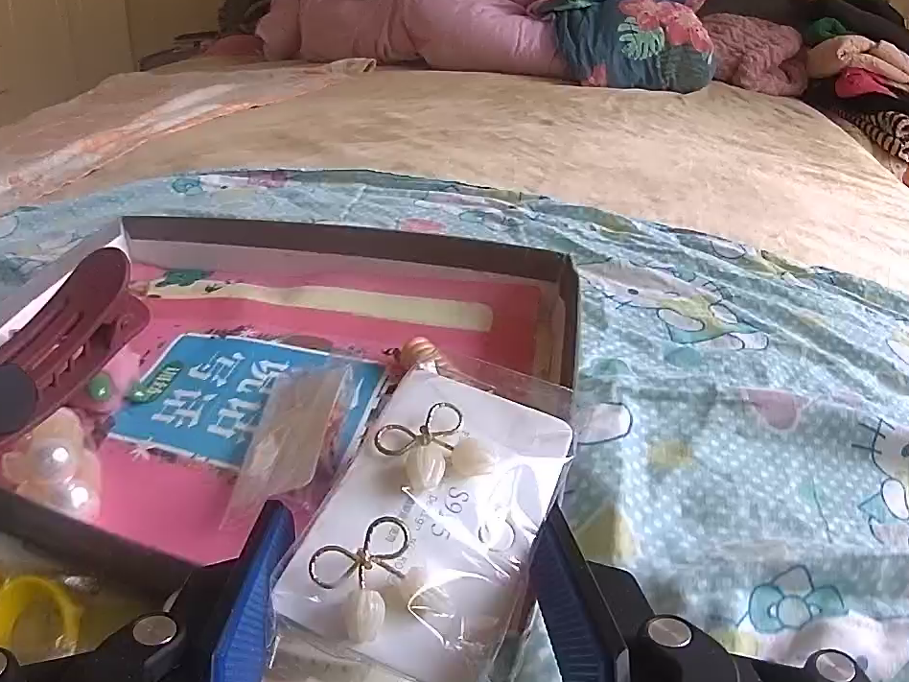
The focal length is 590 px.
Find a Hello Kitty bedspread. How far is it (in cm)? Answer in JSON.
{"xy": [812, 458], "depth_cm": 22.1}
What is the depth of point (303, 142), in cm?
62.0
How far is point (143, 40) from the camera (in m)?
2.372
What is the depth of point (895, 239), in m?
0.462
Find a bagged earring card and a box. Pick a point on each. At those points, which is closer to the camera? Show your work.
Bagged earring card: at (407, 571), depth ≈ 9.9 cm
Box: at (307, 285), depth ≈ 34.5 cm
Compare the depths: 9.9 < 34.5
Closer: bagged earring card
